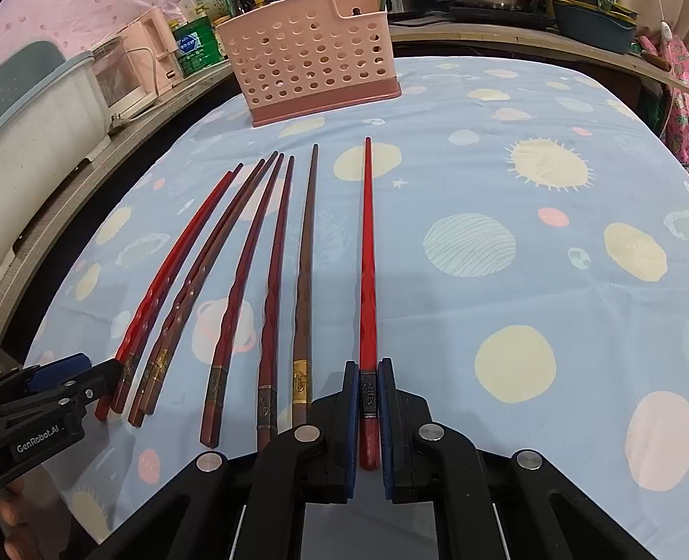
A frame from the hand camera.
the pink perforated utensil basket @ column 312, row 53 distance from lens = 276 millimetres
point column 488, row 46 depth from viewpoint = 477 millimetres
point column 437, row 444 depth value = 64 millimetres
